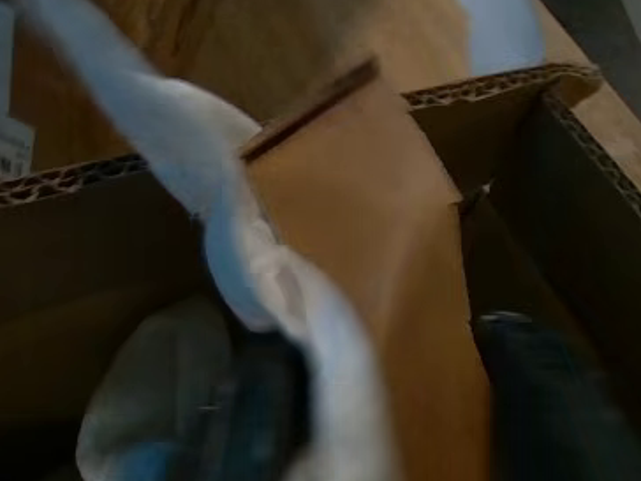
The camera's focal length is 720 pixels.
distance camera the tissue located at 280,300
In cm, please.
8.6 cm from the camera.
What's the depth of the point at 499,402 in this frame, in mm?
It's roughly 88 mm from the lens.
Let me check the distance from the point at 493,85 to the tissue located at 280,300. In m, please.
Best guess: 0.133 m.
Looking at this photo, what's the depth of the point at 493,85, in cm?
Estimated at 19.7 cm.
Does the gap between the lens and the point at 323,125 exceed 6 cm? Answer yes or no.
yes
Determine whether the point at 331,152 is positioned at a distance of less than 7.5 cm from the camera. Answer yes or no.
no
